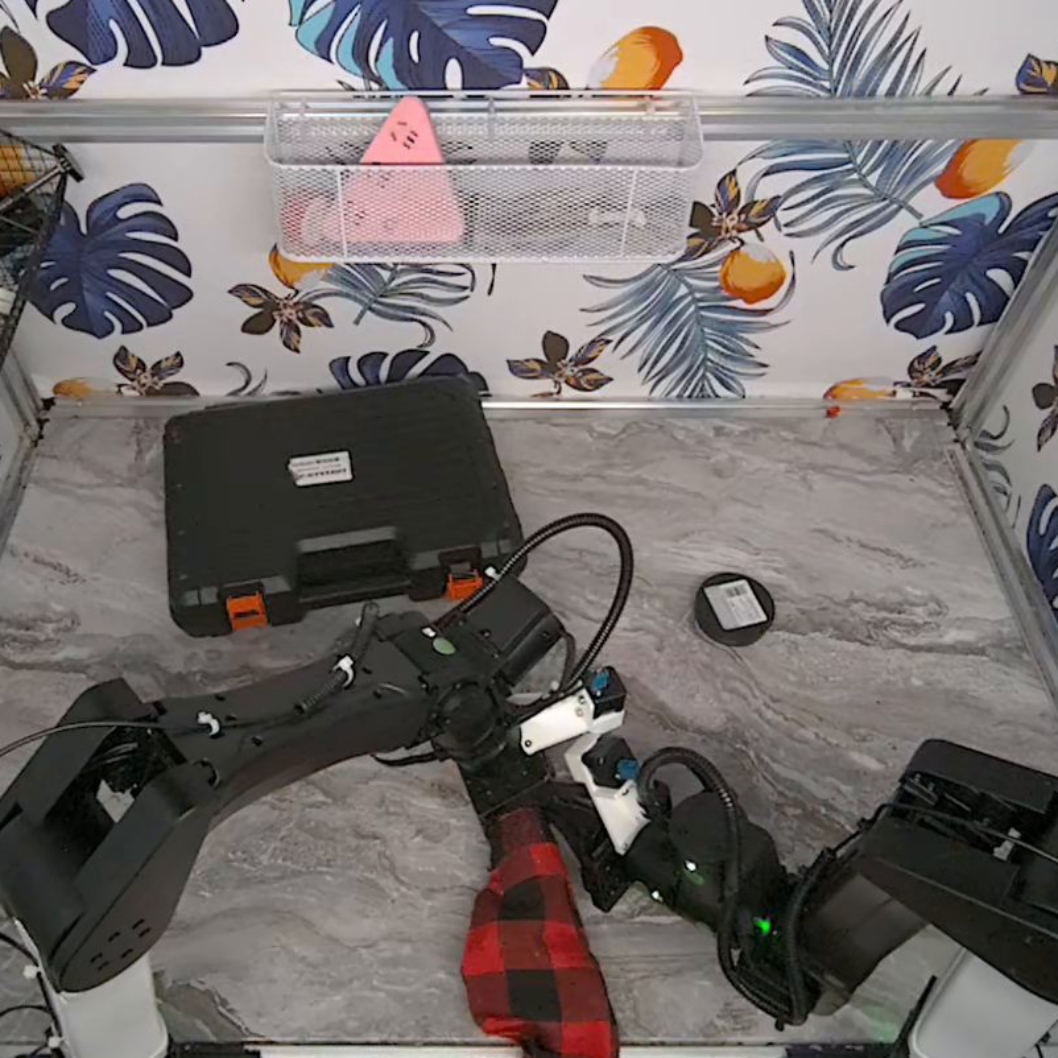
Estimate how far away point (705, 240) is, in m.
1.090
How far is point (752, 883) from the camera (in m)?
0.677
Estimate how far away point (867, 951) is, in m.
0.619
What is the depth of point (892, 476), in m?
1.176
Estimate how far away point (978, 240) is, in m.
1.089
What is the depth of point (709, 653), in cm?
101.9
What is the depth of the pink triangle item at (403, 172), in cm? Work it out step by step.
Opposite edges: (403, 99), (403, 244)
True size: about 13.1 cm
Size in pixels = 244 - 99 = 145 px
Focal length: about 980 px
Distance = focal length * true size / size in pixels = 980 * 13.1 / 145 = 88.5 cm
